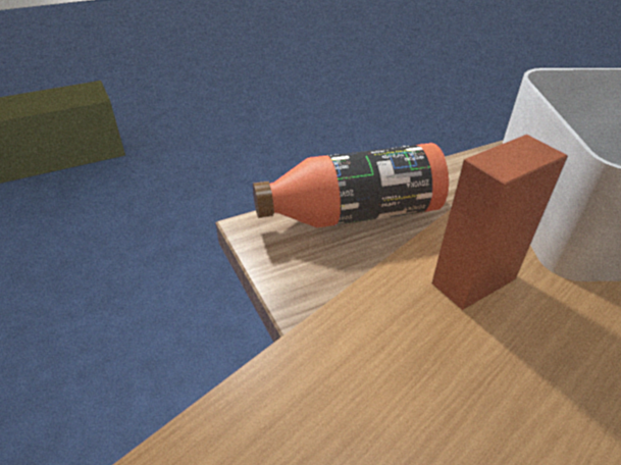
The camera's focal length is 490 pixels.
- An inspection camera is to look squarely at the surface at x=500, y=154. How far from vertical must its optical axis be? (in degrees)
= 0
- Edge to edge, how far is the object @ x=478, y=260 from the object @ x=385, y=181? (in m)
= 0.052
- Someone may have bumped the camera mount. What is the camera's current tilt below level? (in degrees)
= 40
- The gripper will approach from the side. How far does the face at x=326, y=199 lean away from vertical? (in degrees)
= 24
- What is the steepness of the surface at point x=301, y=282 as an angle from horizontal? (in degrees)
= 0
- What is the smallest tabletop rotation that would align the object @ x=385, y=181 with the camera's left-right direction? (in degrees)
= 14
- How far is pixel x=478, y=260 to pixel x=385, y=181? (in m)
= 0.110
